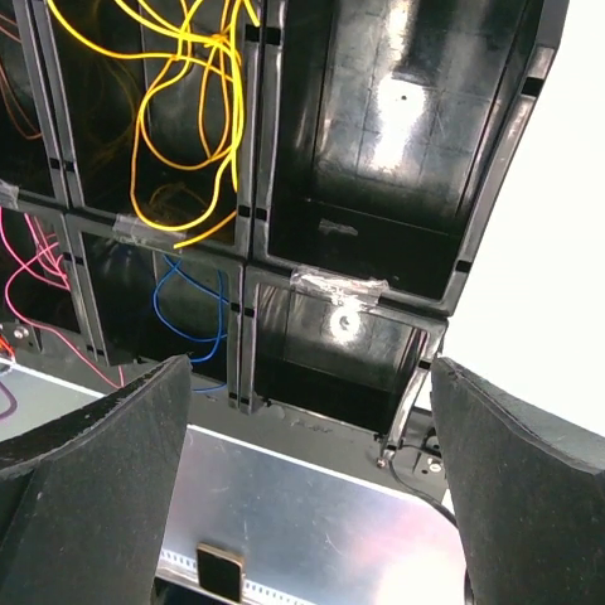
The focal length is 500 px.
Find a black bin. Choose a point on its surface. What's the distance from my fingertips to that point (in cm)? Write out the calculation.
Where the fingertips would meet: at (309, 361), depth ≈ 14.9 cm
Black bin: at (398, 101), depth ≈ 28.9 cm
Forward = object depth - fingertip depth = 28.9 - 14.9 = 14.0 cm
Right of the fingertips ≈ 5.2 cm
Down from the fingertips ≈ -13.7 cm
Straight-line distance = √(forward² + right² + down²) = √(14.0² + 5.2² + (-13.7)²) = 20.3 cm
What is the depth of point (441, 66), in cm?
27.2
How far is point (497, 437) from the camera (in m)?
0.094
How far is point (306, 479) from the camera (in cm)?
53.9
